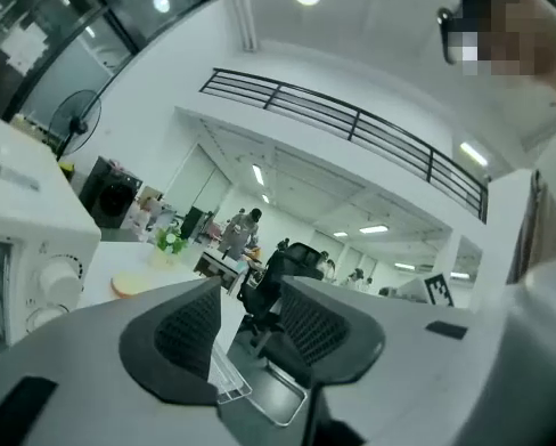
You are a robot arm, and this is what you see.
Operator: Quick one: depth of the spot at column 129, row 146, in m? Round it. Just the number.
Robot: 2.0
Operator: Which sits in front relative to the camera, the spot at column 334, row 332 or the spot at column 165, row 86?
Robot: spot at column 334, row 332
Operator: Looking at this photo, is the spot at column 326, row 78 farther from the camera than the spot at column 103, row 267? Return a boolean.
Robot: True
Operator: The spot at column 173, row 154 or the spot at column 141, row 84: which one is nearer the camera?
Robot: spot at column 141, row 84
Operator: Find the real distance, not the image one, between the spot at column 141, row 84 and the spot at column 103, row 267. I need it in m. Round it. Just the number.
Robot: 2.9
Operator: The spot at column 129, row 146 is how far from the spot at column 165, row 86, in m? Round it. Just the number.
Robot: 1.2
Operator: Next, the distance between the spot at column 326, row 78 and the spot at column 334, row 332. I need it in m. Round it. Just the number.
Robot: 3.9
